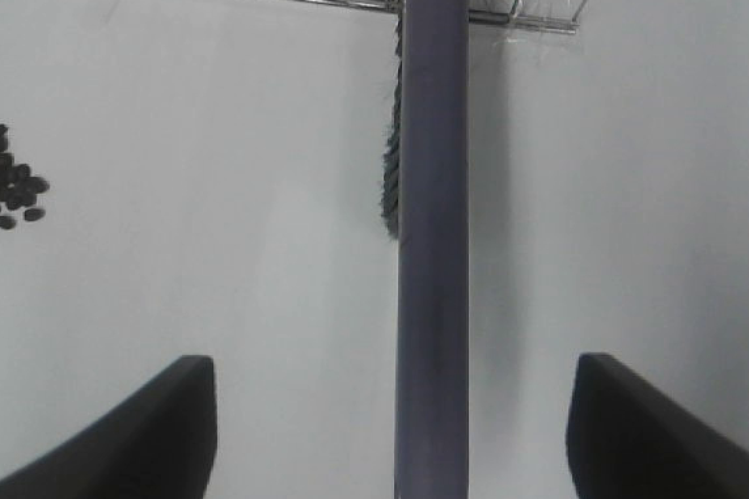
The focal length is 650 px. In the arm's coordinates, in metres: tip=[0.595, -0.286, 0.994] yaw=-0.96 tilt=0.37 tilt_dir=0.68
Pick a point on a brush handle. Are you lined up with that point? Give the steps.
Brush handle: pixel (431, 334)
Spot straight below the gripper: (393, 312)
Offset right in the picture ≈ 0.014 m
Offset up in the picture ≈ -0.008 m
Picture right, in the arm's axes = (cos(yaw), sin(yaw)) = (cos(-0.96), sin(-0.96)) = (0.574, -0.819)
Picture up, in the arm's axes = (-sin(yaw), cos(yaw)) = (0.819, 0.574)
Move = offset right × picture right + offset up × picture up = 0.014 × (0.574, -0.819) + (-0.008) × (0.819, 0.574) = (0.001, -0.016) m
Target = tip + move = (0.595, -0.286) + (0.001, -0.016) = (0.596, -0.302) m
Distance to move = √(0.001² + (-0.016)²) = 0.016 m
Lined up (within 0.02 m)? 0.016 < 0.02, so yes
